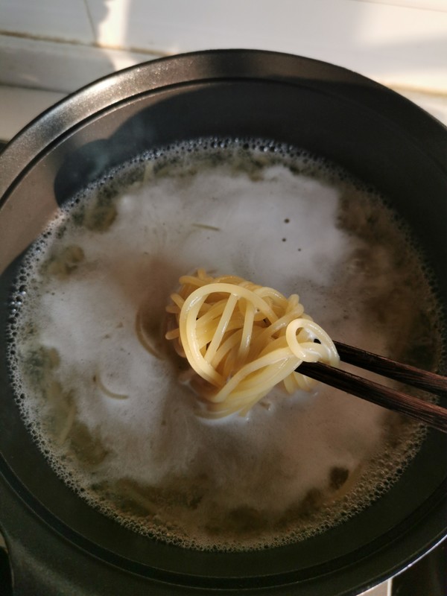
How wide is the cooked pasta near 242,340, for grasping purposes, in centimetres? Number only. 5.8
what depth is the cooked pasta near 242,340 at
Answer in centimetres. Number only. 35.5
